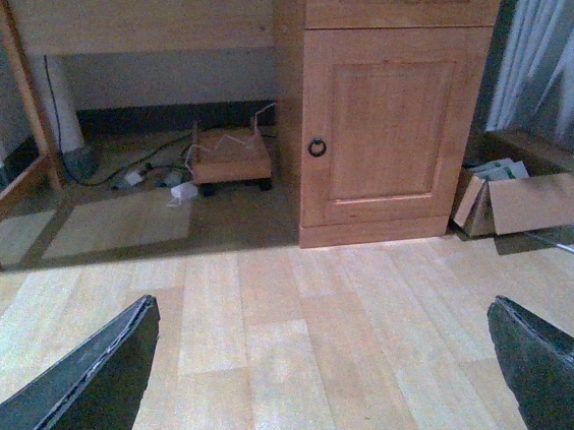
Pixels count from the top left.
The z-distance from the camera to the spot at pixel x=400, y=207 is 40 inches.
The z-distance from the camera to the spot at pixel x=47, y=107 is 49 inches.
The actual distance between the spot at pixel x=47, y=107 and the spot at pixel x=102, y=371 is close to 56 inches.
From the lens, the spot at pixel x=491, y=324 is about 4 inches away.
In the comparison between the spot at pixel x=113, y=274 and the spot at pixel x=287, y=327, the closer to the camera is the spot at pixel x=287, y=327.
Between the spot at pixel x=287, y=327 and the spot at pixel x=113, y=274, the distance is 18 inches.
